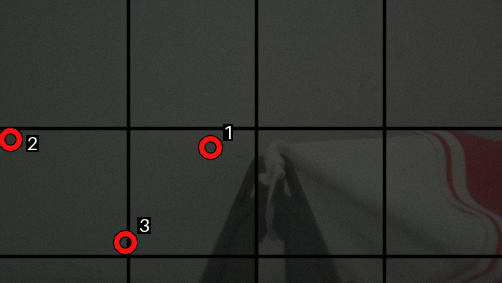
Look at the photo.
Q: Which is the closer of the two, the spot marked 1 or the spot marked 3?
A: The spot marked 1.
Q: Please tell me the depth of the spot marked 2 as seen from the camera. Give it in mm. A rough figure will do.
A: Around 311 mm.
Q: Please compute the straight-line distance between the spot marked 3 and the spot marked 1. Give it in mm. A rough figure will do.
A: Around 198 mm.
